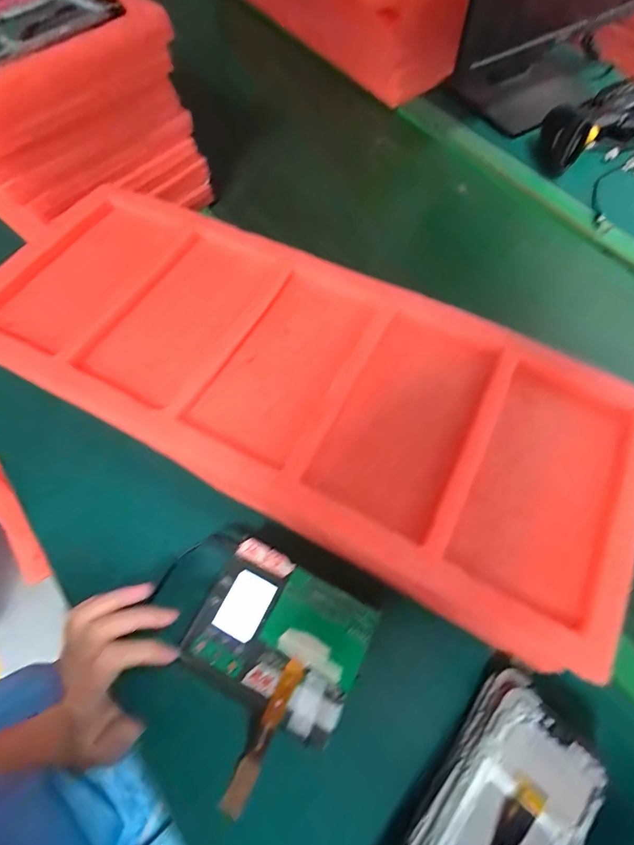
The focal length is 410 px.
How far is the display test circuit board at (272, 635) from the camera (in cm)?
30.7
